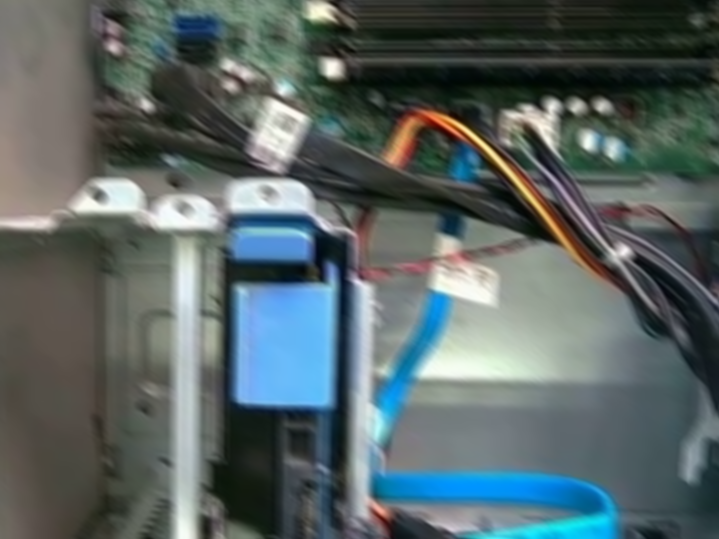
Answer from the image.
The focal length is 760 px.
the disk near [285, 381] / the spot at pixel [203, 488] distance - 1.3 inches
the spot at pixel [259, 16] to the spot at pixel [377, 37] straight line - 1.8 inches
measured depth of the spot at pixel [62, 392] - 10.0 inches
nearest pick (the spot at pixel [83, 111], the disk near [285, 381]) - the disk near [285, 381]
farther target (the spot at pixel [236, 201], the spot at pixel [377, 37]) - the spot at pixel [377, 37]
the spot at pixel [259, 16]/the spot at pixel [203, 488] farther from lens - the spot at pixel [259, 16]
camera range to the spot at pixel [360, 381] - 6.7 inches
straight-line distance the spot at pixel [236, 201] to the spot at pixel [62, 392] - 5.4 inches
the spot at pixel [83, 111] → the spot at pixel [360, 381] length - 6.4 inches
